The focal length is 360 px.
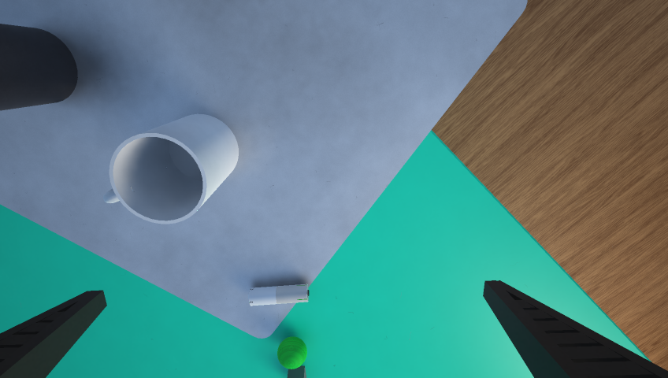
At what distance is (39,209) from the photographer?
0.407m

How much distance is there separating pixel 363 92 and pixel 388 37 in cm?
5.7

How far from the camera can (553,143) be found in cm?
106.0

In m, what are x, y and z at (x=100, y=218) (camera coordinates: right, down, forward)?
(-0.268, 0.034, 0.412)

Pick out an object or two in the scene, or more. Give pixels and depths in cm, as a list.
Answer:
- ball (291,352): 44.0 cm
- mug (169,170): 37.3 cm
- battery (279,294): 42.7 cm

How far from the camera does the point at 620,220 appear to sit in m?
1.146

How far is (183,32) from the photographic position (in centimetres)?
34.9

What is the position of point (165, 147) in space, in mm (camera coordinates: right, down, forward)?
(-175, -43, 374)

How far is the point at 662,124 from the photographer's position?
1046mm

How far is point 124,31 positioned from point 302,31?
6.78 inches

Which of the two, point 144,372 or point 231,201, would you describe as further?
point 144,372

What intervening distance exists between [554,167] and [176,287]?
1.090 metres

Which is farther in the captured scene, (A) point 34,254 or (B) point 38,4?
(A) point 34,254

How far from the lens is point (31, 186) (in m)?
0.398

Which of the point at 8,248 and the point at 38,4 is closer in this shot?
the point at 38,4

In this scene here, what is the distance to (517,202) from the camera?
3.677 ft

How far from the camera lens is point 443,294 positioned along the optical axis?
45.4 cm

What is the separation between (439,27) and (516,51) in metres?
0.767
